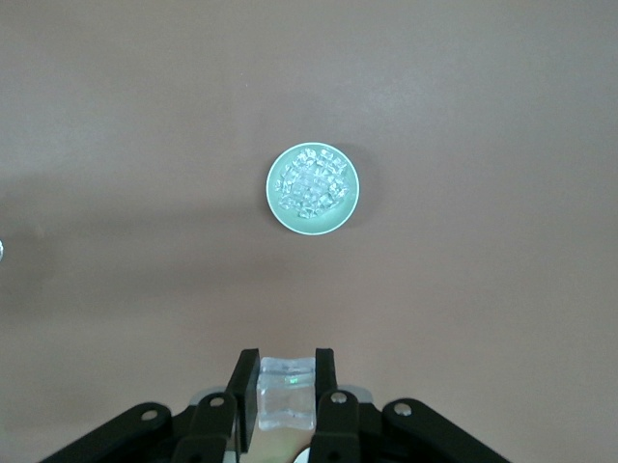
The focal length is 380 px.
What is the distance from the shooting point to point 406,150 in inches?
22.51

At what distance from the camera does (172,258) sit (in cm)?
62.1

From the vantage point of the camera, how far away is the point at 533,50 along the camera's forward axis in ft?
1.754

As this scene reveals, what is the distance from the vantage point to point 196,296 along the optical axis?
0.636 metres

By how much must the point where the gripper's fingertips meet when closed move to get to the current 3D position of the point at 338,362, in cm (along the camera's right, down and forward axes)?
(5.9, 16.9, 49.5)

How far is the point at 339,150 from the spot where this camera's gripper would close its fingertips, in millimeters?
453

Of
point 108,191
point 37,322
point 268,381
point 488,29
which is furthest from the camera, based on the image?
point 37,322

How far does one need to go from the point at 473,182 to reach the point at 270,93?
0.340m

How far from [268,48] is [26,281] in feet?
1.847

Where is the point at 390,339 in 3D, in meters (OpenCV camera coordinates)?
(0.137, 0.184, 0.645)

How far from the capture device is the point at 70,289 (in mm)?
639

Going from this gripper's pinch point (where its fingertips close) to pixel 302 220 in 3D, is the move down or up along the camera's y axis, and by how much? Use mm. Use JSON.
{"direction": "up", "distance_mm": 79}

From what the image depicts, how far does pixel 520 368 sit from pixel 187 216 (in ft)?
2.071

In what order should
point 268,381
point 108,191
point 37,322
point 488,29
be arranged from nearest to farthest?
point 268,381
point 488,29
point 108,191
point 37,322

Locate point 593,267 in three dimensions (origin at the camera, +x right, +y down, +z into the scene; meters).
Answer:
(0.463, 0.057, 0.608)

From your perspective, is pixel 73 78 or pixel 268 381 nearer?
pixel 268 381

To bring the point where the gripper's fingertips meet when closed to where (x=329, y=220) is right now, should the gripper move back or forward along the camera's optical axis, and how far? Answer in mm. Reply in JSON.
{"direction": "forward", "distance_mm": 403}

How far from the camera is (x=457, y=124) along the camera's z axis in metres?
0.561

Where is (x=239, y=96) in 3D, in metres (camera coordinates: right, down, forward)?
(-0.107, -0.205, 0.560)

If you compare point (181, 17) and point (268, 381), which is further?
point (181, 17)

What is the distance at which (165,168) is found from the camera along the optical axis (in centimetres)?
58.7

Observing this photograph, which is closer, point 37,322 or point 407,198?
point 407,198

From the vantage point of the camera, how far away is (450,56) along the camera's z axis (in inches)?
21.23

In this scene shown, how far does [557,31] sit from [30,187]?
0.838m

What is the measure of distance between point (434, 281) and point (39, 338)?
2.297 feet

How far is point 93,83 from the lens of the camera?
0.560 m

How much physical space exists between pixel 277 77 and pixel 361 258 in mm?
308
